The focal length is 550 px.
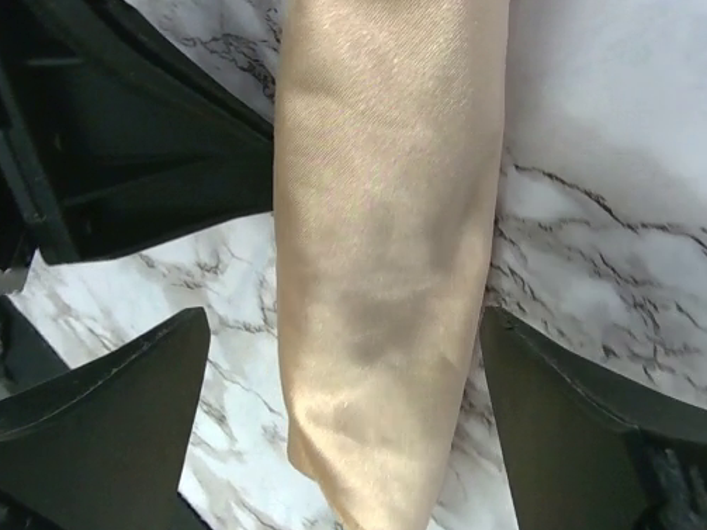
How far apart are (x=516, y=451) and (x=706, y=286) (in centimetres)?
7.1

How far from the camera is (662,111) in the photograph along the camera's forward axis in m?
0.13

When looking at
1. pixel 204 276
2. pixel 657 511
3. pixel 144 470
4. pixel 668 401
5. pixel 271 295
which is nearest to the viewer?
pixel 657 511

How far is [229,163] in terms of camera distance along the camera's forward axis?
0.571ft

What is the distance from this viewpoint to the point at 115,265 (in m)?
0.31

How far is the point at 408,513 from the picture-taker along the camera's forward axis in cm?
19.9

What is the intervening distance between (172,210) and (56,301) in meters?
0.25

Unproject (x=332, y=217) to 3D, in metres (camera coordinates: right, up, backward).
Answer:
(-0.006, 0.013, -0.152)

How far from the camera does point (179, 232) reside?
0.18 metres

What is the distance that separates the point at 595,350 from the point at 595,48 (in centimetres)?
8.8

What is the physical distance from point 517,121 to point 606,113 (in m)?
0.02

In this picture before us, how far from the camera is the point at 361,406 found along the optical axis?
0.601ft

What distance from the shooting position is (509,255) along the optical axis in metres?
0.17

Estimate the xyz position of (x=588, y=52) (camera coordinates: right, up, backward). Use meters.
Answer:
(0.059, 0.054, -0.136)

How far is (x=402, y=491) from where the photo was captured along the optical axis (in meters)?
0.20

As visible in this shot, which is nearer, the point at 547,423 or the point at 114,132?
the point at 547,423

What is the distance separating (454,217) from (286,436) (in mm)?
179

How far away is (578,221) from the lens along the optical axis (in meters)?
0.15

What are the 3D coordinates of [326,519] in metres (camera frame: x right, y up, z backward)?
(-0.014, -0.134, -0.294)

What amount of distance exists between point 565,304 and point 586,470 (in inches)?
3.71

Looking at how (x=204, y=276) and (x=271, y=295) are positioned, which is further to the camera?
(x=204, y=276)

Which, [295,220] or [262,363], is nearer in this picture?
[295,220]

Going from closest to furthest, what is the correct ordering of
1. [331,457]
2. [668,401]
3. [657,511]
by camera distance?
[657,511]
[668,401]
[331,457]
